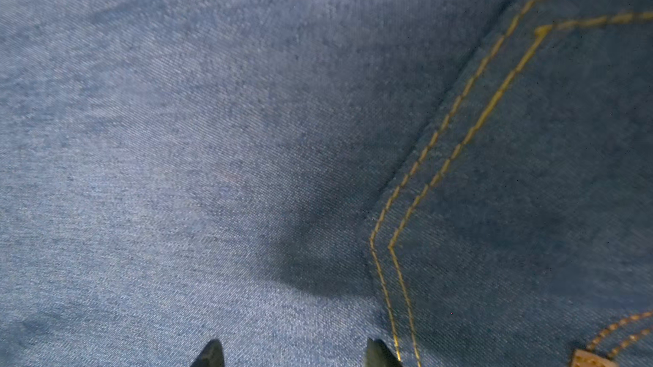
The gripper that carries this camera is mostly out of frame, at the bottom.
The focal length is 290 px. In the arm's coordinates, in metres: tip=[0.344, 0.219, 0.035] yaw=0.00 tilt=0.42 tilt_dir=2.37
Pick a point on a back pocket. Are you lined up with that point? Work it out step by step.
Back pocket: at (534, 163)
Where the gripper would land: (304, 321)
Offset right in the image ~ 0.063 m
Offset up in the image ~ 0.061 m
Image right, in the arm's axes = (cos(yaw), sin(yaw)) = (cos(0.00), sin(0.00)) = (1.000, 0.000)
Image up, in the arm's axes = (-sin(yaw), cos(yaw)) = (0.000, 1.000)
Move = offset right * image right + offset up * image up = 0.063 * (1.000, 0.000) + 0.061 * (0.000, 1.000) = (0.063, 0.061) m
Goal = tip + move = (0.344, 0.219) + (0.063, 0.061) = (0.407, 0.280) m
Distance to move = sqrt(0.063**2 + 0.061**2) = 0.088 m
Lined up (within 0.02 m)? 0.088 >= 0.02, so no
